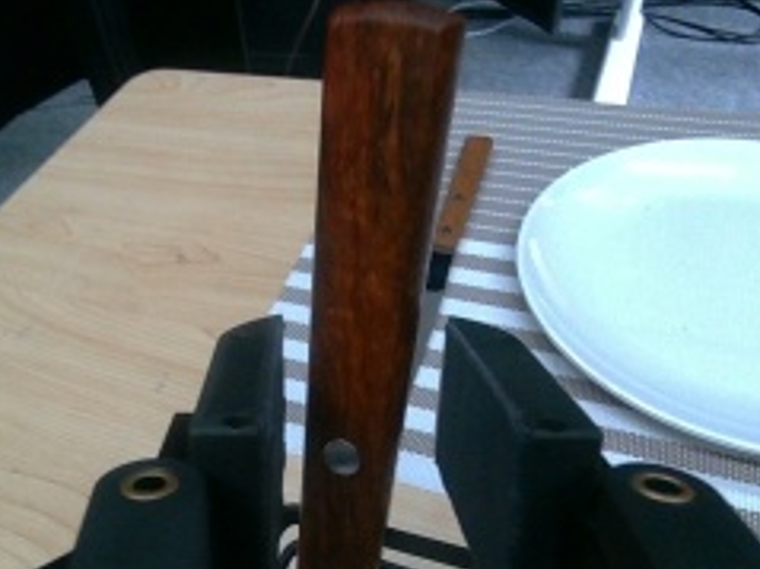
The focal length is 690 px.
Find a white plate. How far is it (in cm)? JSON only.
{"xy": [748, 268], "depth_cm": 31.8}
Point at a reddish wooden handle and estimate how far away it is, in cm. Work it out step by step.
Pixel: (392, 49)
Opposite edges: (312, 310), (416, 324)
Apparent span = sqrt((416 - 312)^2 + (324 - 310)^2) = 105 px
Real span ≈ 1.2 cm
Depth = focal length * real span / apparent span = 690 * 1.2 / 105 = 7.9 cm
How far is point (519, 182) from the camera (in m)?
0.388
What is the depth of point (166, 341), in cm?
33.8
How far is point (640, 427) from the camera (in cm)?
27.3
